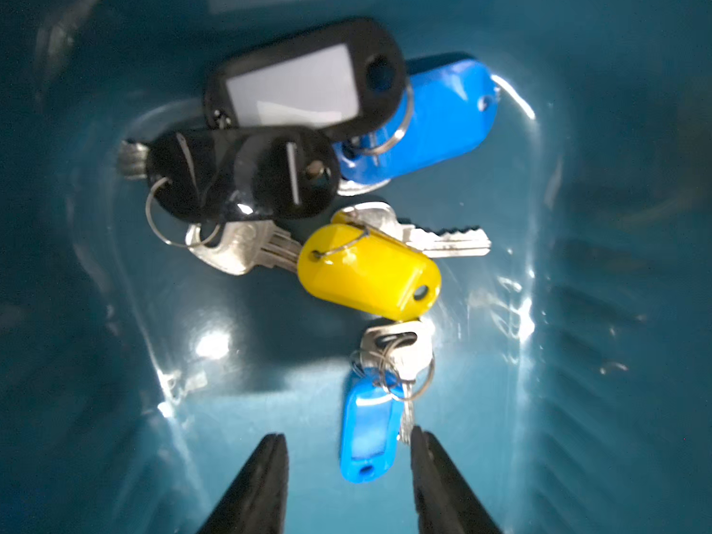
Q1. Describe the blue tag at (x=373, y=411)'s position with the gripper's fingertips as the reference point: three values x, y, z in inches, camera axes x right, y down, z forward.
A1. (0.3, -0.1, 0.8)

